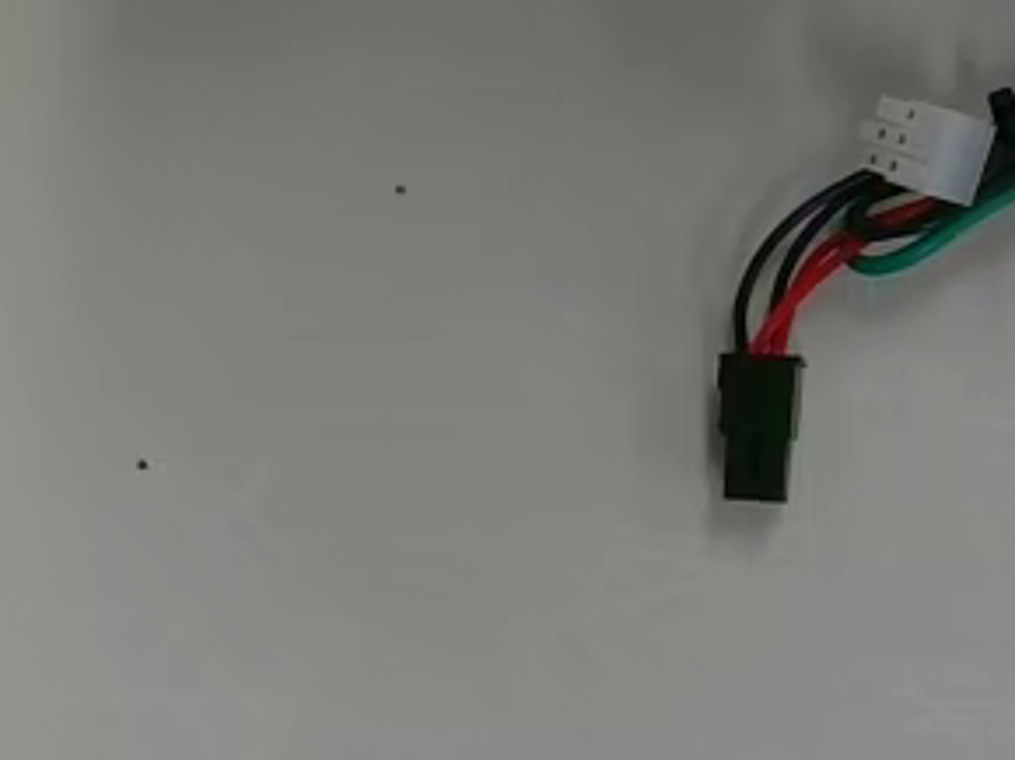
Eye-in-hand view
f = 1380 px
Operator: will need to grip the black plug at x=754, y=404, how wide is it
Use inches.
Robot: About 0.5 inches across.
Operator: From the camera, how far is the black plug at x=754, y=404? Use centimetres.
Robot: 23.8 centimetres from the camera.
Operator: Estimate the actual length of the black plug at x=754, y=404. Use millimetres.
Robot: around 25 millimetres
